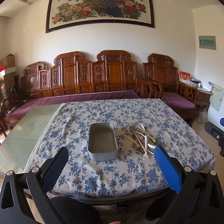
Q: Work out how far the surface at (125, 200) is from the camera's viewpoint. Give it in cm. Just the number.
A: 36.0
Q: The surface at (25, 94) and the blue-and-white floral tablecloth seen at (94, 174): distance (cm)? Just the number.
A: 201.9
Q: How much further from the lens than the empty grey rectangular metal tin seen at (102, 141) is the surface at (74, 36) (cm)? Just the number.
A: 79.2
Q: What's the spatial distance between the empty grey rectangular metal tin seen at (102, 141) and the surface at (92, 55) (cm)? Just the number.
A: 144.6
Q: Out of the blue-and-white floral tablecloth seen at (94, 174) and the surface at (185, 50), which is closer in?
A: blue-and-white floral tablecloth seen at (94, 174)
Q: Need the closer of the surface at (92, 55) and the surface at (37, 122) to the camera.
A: surface at (37, 122)
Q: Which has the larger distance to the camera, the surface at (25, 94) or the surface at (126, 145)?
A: surface at (25, 94)
